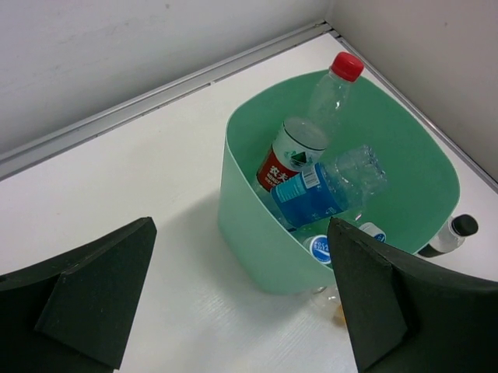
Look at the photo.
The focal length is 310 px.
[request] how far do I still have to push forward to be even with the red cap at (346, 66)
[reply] about 20.9 cm
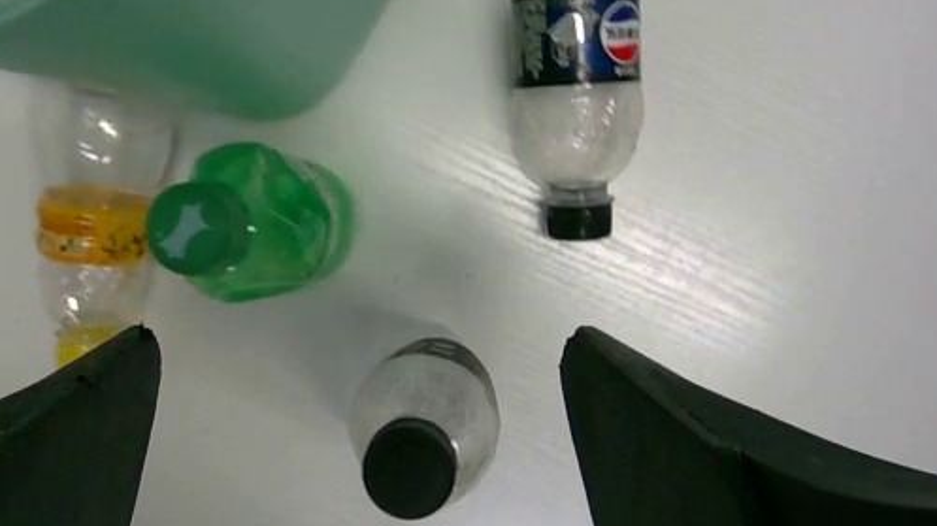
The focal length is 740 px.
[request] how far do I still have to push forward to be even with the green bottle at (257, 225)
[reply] about 8.6 cm
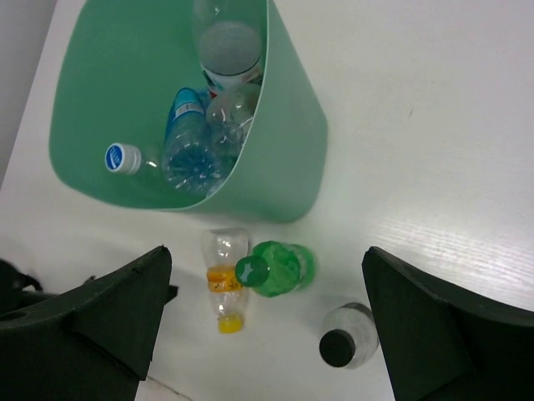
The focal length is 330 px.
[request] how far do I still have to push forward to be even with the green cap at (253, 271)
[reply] about 7.8 cm
